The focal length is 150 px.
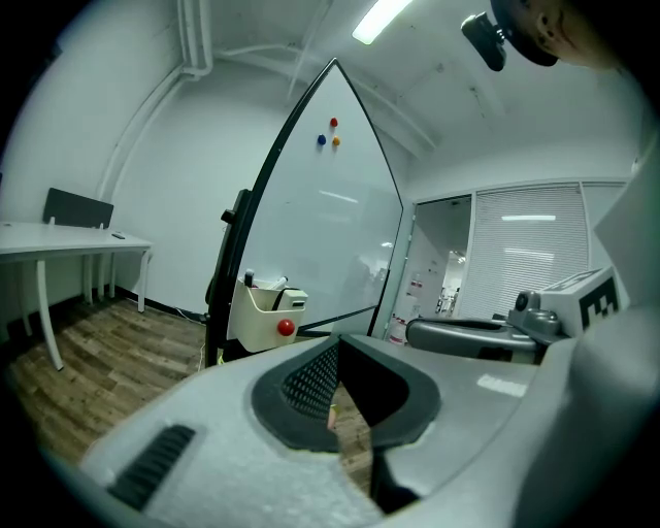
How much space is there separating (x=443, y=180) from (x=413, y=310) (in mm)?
2061

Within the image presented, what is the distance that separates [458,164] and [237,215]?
2771 millimetres

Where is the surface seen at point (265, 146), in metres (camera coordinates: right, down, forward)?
(-0.765, -1.279, 1.436)

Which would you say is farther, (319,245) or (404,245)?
(404,245)

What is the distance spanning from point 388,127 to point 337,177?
8.712 ft

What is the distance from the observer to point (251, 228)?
28.5 cm

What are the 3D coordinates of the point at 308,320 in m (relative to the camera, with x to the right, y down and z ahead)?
(-0.084, 0.200, 0.501)

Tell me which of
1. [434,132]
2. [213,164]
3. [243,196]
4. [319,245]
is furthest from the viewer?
[434,132]

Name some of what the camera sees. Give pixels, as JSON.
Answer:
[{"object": "ceiling lamp", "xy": [378, 20]}]

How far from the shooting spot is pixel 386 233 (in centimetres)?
99.6

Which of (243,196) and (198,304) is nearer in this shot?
(243,196)

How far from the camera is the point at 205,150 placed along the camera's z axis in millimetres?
1148

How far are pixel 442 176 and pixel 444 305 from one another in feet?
6.615

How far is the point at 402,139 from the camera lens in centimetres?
217.3

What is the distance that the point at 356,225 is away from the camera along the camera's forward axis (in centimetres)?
63.1

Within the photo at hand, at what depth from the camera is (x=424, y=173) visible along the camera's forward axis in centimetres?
220.9

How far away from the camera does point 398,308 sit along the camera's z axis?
2.350m

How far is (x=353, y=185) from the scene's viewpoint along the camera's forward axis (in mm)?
548
